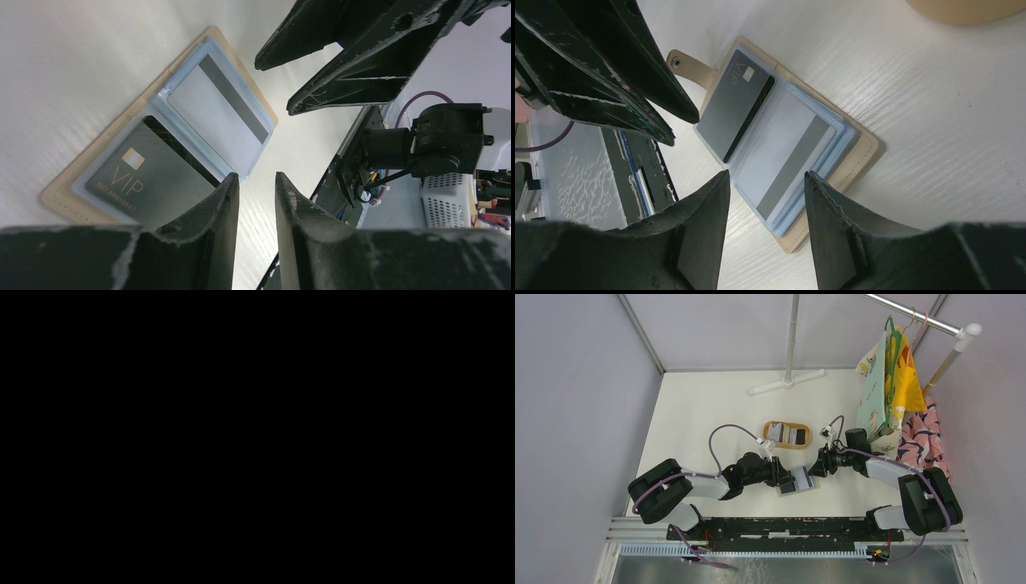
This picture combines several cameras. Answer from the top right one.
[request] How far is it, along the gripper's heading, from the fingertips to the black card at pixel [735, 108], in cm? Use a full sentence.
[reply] Along where the gripper points, the separation between its tips and the black card at pixel [735, 108] is 8.4 cm.
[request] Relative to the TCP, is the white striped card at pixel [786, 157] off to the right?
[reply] Yes
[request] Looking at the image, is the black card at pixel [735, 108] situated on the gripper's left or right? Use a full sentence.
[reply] From the hand's current position, the black card at pixel [735, 108] is to the left.
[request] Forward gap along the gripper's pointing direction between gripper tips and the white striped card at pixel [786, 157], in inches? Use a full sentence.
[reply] The approach-axis offset between the TCP and the white striped card at pixel [786, 157] is 1.2 in.
